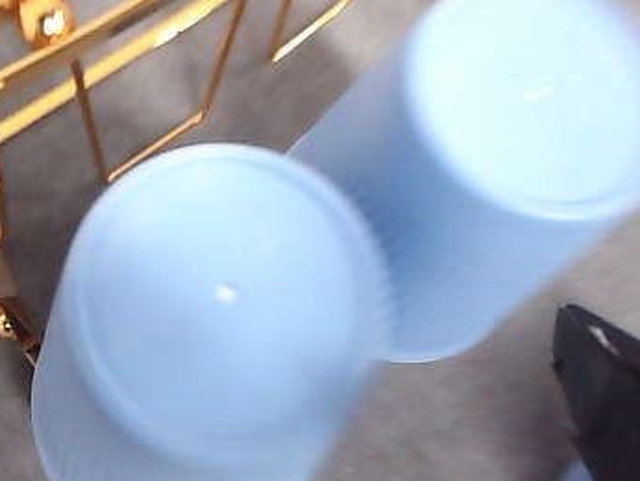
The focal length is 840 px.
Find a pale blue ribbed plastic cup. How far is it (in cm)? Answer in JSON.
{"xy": [217, 328], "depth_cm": 14.4}
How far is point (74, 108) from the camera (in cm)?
31.9
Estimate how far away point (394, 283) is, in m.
0.206
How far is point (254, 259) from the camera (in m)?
0.151
